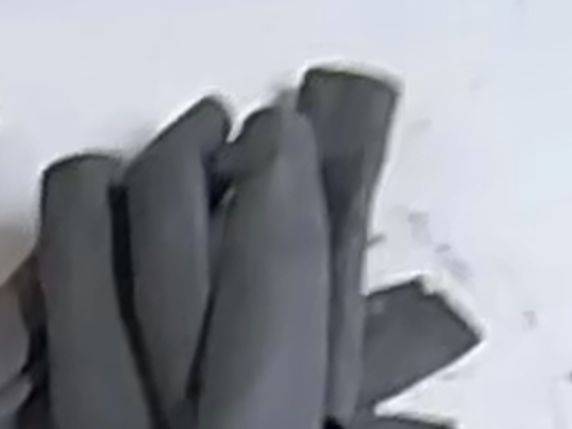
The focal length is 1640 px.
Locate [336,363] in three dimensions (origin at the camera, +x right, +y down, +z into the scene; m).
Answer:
(0.016, 0.048, 0.527)

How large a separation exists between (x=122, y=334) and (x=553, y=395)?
5.96 inches

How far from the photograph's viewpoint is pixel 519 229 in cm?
62.0

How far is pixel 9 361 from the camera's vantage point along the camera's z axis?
20.64 inches

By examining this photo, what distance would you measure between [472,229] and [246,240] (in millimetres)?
109

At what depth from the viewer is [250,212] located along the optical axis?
21.90 inches

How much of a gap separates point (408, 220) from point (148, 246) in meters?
0.116

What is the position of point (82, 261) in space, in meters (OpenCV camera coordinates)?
(-0.068, 0.016, 0.541)

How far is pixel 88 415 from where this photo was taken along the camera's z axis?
1.649 ft

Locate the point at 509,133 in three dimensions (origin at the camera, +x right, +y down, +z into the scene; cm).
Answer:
(8.8, -3.2, 66.4)

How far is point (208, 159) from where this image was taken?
57.4 centimetres

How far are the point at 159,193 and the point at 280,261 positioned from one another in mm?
50

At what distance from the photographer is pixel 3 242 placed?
23.04 inches

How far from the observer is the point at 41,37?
2.340 ft

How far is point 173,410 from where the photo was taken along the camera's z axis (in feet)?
1.636

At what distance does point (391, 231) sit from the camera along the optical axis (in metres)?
0.608

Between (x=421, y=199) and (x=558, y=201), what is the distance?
0.176 ft

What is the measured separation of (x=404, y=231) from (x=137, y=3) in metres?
0.204
